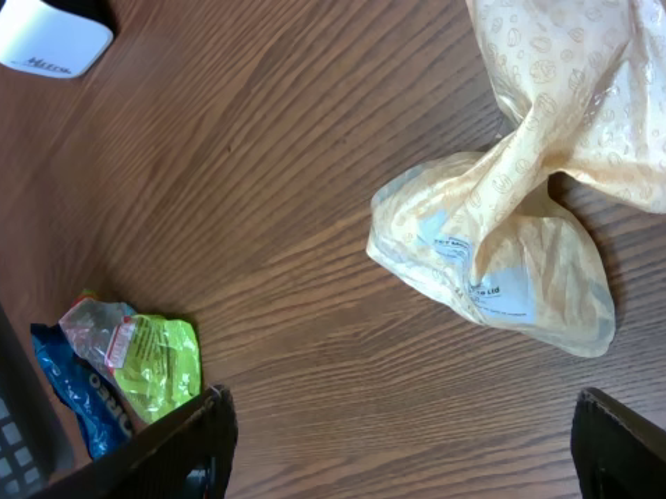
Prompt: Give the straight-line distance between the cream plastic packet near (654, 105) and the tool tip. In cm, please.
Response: 14.4

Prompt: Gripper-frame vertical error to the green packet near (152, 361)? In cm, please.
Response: down 19.7

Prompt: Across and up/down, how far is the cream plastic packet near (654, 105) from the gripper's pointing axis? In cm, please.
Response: right 9.1; up 5.1

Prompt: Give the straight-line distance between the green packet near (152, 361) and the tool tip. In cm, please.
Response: 40.2

